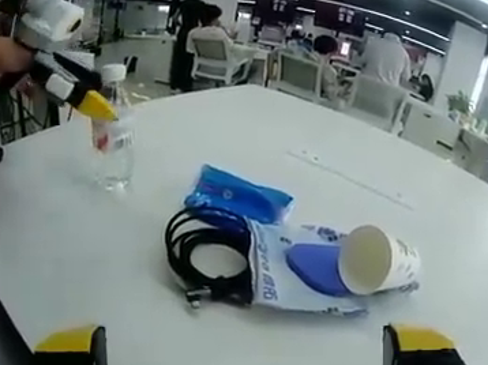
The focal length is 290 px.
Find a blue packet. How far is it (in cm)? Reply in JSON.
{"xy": [218, 188], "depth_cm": 39.2}
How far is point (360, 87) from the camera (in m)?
2.06
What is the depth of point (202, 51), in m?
2.68
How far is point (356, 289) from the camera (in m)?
0.27
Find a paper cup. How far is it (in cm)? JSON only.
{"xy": [376, 263], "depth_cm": 25.8}
